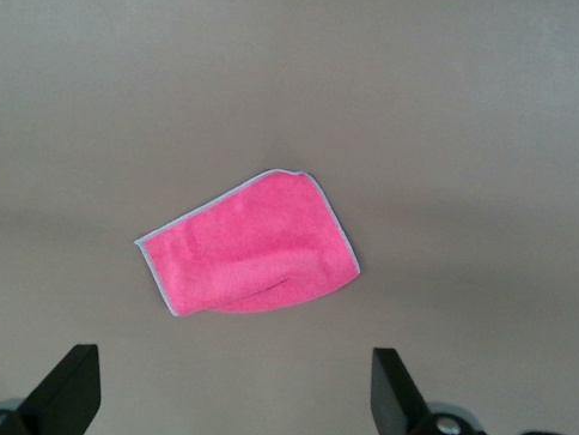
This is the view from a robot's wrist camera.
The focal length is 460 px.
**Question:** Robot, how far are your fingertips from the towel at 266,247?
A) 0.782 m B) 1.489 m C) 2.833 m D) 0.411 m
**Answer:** D

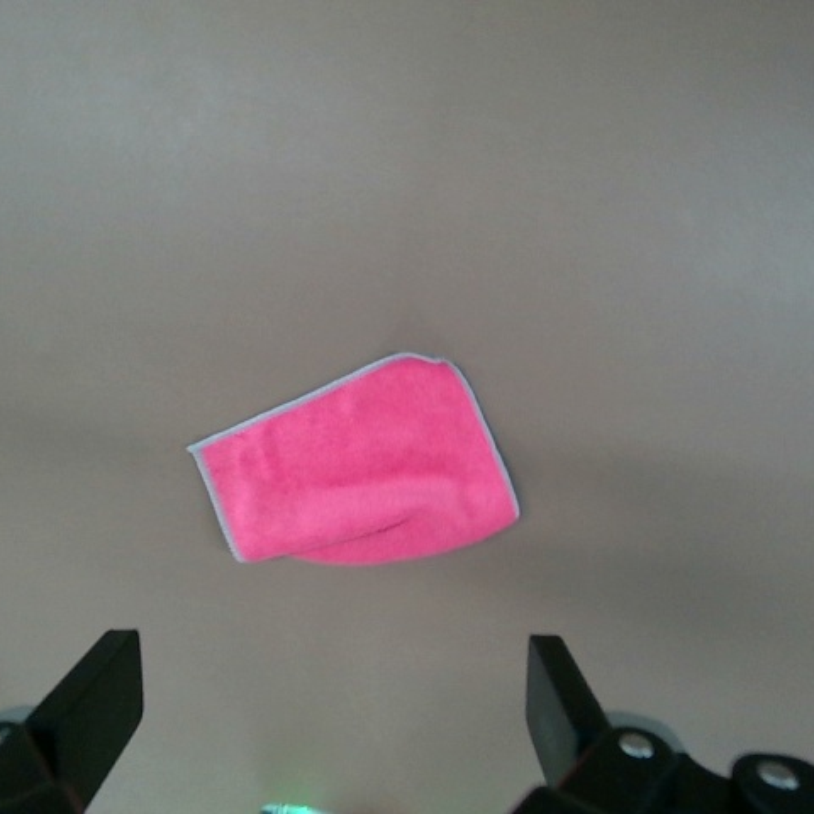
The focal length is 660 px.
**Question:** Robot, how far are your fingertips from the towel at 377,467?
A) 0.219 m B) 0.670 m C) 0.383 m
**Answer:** C

